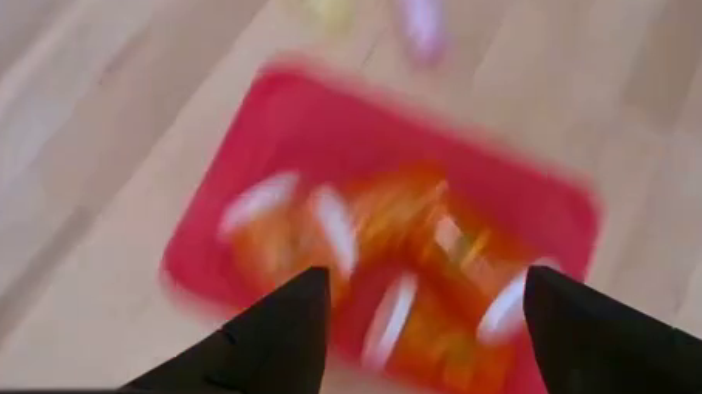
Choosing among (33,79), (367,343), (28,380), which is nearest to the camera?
(367,343)

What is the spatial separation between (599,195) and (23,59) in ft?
1.196

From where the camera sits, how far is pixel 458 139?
26.4cm

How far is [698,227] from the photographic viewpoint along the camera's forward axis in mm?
325

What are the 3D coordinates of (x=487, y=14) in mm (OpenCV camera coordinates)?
(96, -128, 349)

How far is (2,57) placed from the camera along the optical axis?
30.2 centimetres

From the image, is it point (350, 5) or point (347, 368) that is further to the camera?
point (350, 5)

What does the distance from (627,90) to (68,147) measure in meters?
0.364

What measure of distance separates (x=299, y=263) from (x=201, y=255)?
0.150 feet

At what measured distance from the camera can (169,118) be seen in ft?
0.996

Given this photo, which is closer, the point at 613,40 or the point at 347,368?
the point at 347,368

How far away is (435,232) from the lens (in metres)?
0.258

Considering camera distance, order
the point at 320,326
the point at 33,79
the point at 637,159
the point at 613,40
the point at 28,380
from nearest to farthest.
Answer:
1. the point at 320,326
2. the point at 28,380
3. the point at 33,79
4. the point at 637,159
5. the point at 613,40

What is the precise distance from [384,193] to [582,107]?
0.570ft

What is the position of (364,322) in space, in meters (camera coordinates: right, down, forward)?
(0.007, 0.061, 0.243)

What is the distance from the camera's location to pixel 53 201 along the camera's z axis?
284 millimetres

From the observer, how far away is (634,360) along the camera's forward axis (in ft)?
0.204

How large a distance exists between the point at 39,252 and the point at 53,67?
11.0 cm

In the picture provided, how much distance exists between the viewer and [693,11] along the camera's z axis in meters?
0.372

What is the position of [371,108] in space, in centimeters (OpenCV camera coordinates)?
(1.2, -4.8, 27.5)

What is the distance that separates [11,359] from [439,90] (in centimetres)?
28.6

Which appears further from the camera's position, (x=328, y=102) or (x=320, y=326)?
(x=328, y=102)

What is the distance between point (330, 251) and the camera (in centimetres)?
24.9
